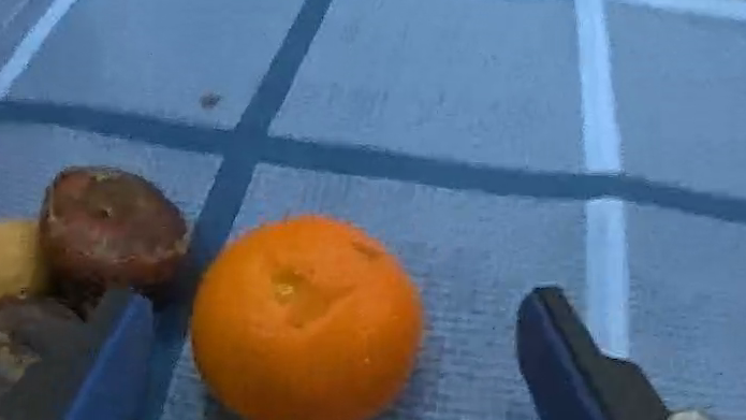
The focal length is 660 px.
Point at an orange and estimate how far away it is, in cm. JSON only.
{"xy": [306, 323], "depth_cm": 11.7}
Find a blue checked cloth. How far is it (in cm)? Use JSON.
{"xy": [616, 52], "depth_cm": 21.4}
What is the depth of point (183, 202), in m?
0.180
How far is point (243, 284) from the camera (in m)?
0.122
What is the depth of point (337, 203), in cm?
17.7
